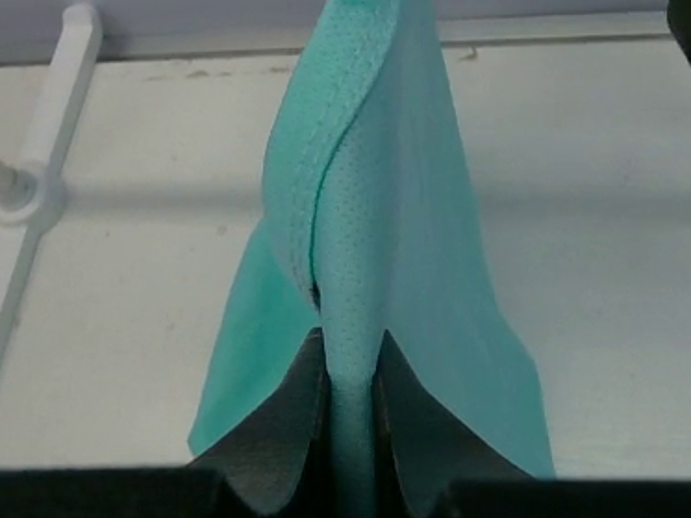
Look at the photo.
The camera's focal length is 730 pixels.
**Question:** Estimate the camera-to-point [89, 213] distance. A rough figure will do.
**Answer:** about 24 in

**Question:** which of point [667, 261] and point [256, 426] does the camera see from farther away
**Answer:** point [667, 261]

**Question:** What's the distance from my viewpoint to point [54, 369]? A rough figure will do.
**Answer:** about 22 in

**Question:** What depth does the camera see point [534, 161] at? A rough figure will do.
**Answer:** about 21 in

